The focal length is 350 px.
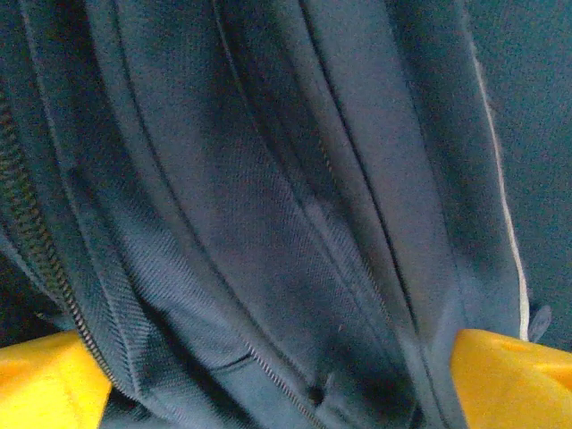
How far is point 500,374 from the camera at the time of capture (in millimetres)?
74

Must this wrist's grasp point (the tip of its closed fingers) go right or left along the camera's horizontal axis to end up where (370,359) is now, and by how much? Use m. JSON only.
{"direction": "right", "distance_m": 0.030}

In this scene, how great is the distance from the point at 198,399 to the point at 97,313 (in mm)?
39

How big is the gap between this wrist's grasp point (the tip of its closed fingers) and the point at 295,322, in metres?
0.014

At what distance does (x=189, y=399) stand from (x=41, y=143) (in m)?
0.074

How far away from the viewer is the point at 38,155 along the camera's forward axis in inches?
2.91

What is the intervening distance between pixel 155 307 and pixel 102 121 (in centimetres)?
4.6

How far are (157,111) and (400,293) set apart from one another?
82 millimetres

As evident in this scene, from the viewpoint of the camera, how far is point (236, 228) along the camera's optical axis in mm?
92

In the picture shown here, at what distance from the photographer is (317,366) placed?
11.3 cm

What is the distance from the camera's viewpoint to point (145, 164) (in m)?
0.080

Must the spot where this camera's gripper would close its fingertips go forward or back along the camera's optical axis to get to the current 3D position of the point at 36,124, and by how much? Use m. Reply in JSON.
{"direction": "back", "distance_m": 0.021}

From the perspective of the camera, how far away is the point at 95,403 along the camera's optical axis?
8.5cm

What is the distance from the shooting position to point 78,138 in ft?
0.254

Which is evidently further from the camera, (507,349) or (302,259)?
(302,259)

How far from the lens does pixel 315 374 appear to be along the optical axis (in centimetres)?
11.3

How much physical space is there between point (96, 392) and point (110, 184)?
0.170 feet

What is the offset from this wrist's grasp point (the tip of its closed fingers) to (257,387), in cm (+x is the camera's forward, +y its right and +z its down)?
(1.3, -0.8, 1.8)

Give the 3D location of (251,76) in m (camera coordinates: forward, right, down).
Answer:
(0.083, -0.007, -0.033)

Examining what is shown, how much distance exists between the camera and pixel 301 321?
0.355 feet

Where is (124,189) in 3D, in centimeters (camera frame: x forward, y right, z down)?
(8.3, -3.7, -0.7)

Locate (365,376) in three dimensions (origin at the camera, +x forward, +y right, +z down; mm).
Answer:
(119, 29, 54)

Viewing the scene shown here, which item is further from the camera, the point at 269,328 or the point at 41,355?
the point at 269,328

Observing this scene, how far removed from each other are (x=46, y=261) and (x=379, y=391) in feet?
0.356

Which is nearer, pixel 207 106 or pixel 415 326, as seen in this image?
pixel 207 106
